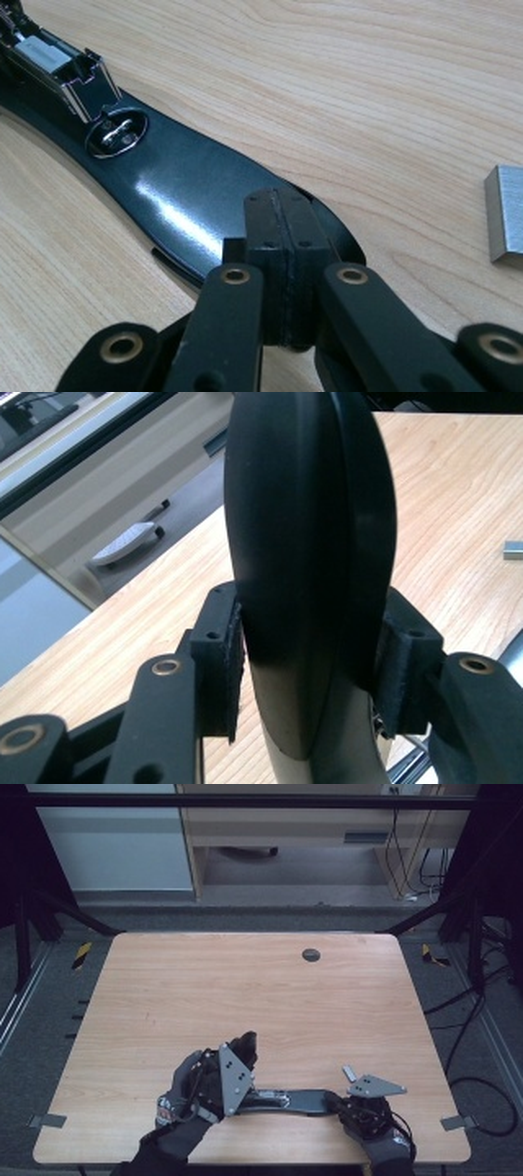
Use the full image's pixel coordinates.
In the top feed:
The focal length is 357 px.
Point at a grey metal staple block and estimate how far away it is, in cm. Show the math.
Location: (518, 214)
Edge pixels: (513, 167), (521, 268)
Span in pixels = sqrt((521 - 513)^2 + (268 - 167)^2) = 101 px
True span ≈ 3.5 cm
Distance = focal length * true span / span in pixels = 357 * 3.5 / 101 = 12.4 cm
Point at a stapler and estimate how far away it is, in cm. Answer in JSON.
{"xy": [167, 185], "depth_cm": 13.3}
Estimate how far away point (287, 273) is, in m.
0.073
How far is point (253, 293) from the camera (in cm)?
6.4
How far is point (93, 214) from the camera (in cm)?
14.7
